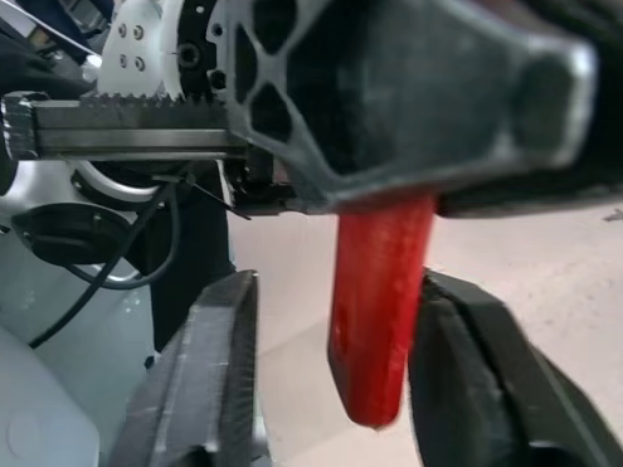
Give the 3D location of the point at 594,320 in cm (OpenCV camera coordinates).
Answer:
(10.9, 3.4, 19.8)

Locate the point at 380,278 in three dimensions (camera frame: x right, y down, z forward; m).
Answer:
(0.009, 0.006, 0.066)

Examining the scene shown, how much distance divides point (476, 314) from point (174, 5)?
10.8cm

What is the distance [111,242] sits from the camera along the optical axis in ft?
0.975

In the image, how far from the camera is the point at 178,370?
0.066m

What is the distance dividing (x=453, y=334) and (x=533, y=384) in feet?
0.038

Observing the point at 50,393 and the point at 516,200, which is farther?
the point at 50,393

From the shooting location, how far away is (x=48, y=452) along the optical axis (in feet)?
0.881

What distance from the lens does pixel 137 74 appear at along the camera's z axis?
7.52 inches

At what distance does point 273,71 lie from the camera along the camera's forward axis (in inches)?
2.47

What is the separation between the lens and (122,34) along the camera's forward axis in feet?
0.628

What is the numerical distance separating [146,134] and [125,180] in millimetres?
171

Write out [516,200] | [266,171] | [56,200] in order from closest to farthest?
[516,200]
[266,171]
[56,200]

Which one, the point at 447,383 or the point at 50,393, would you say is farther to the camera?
the point at 50,393

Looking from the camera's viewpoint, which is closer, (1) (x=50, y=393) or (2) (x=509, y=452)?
(2) (x=509, y=452)

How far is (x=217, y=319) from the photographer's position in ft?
0.248

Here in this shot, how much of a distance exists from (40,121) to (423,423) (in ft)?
0.306

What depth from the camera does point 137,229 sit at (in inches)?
11.39

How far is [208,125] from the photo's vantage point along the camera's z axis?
10.7 centimetres

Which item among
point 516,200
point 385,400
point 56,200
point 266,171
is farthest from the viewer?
point 56,200

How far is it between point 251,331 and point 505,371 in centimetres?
4.0

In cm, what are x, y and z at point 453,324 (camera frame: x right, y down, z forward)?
(2.0, 1.3, 7.2)

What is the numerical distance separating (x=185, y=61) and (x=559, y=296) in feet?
0.563
